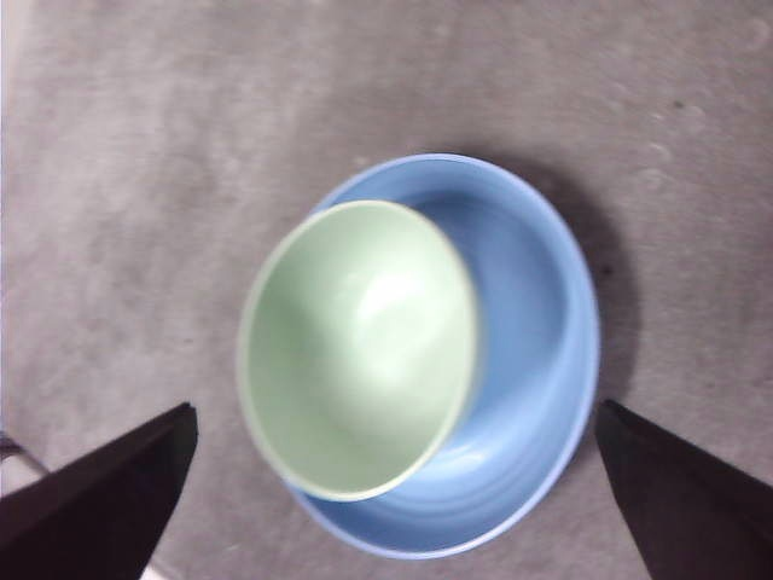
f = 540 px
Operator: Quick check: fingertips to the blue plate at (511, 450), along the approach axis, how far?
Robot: 4.4 in.
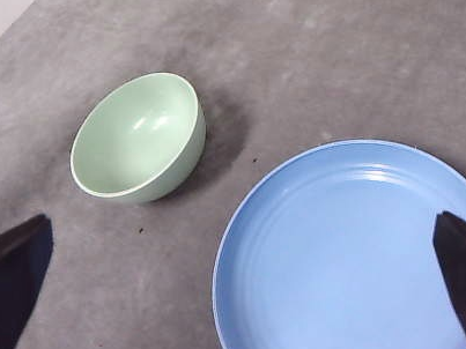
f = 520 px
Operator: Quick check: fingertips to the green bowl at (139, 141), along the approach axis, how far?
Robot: 15.6 in.
